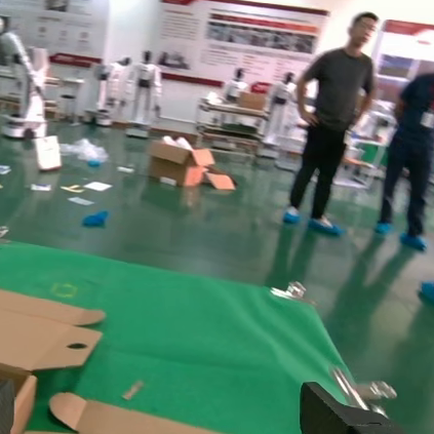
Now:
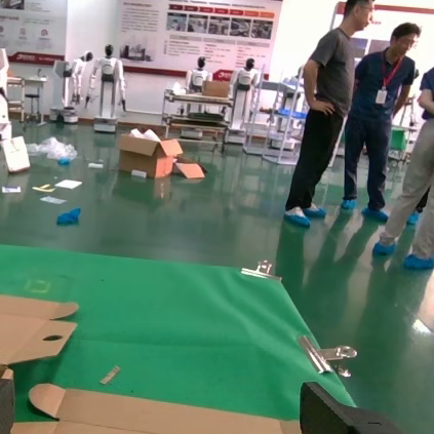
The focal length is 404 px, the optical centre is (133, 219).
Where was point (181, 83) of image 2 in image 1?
[216, 93]
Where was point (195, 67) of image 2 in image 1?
[232, 77]
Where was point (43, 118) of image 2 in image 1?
[77, 119]
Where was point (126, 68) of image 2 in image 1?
[163, 74]
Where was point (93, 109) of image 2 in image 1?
[127, 113]
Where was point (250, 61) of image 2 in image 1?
[290, 74]
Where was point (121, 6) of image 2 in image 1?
[162, 13]
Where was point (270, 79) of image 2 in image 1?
[308, 94]
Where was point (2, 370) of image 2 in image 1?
[25, 376]
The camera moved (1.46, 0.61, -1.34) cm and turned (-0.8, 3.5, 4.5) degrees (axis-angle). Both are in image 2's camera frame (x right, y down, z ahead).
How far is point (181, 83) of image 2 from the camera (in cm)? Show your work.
In image 1: (216, 93)
Lens distortion: small
With the camera's turn undone = (216, 93) rotated by (0.8, -3.5, -4.5) degrees = (181, 83)
Disparity in x = 181 - 181 = 0 px, too small to triangulate
Depth by eye ~ 616.7 cm
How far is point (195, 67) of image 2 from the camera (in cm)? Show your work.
In image 1: (232, 77)
Lens distortion: small
With the camera's turn undone = (232, 77) rotated by (0.8, -3.5, -4.5) degrees = (195, 66)
Disparity in y = 66 - 67 = -1 px, too small to triangulate
Depth by eye ~ 603.3 cm
